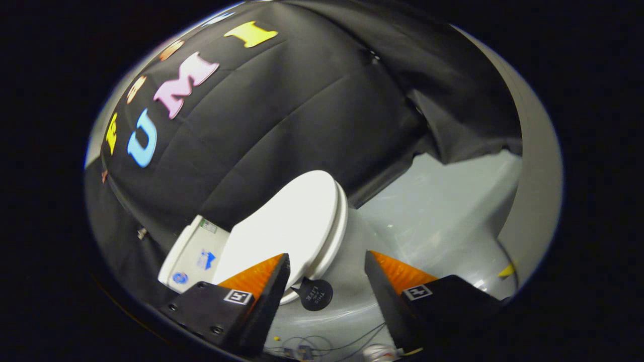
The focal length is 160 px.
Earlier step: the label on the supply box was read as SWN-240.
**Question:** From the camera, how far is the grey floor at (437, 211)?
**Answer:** Approx. 526 millimeters.

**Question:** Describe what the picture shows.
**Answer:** A fisheye view shows a gripper with black and orange fingers in front of a white toilet, with a black cloth decorated with colourful letters behind it.

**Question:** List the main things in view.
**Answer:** White toilet, gripper fingers, black cloth, colourful letters, grey floor

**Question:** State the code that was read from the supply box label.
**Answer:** SWN-240

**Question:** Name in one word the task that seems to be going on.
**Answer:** Cleaning

